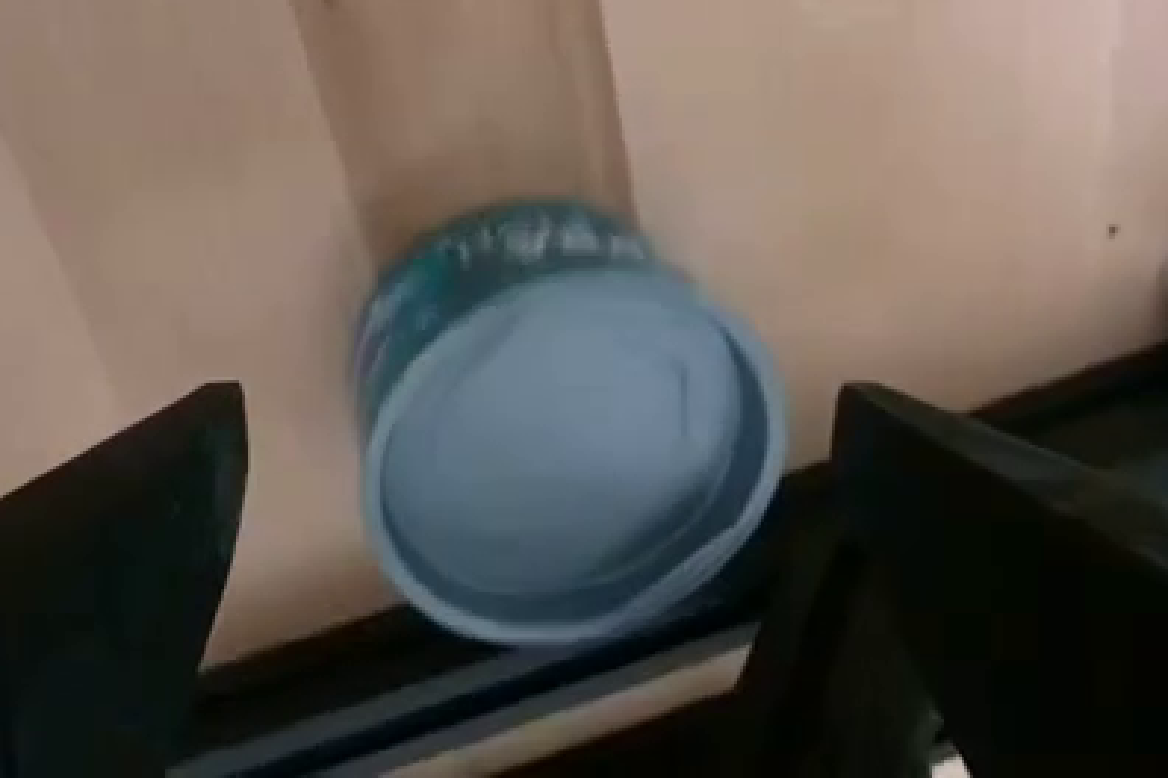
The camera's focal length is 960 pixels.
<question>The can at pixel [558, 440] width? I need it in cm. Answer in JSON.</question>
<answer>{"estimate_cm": 6.0}</answer>
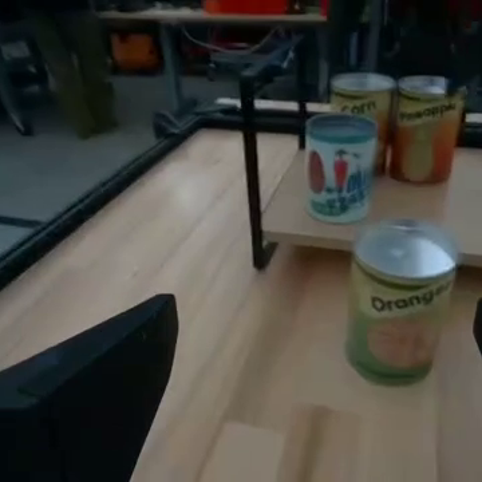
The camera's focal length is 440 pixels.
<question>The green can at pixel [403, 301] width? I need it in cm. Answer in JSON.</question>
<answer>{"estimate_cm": 6.1}</answer>
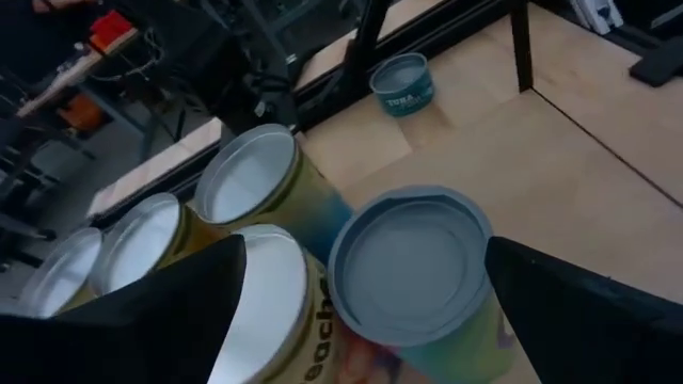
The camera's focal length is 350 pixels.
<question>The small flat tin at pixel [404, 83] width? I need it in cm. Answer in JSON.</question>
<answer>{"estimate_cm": 5.8}</answer>
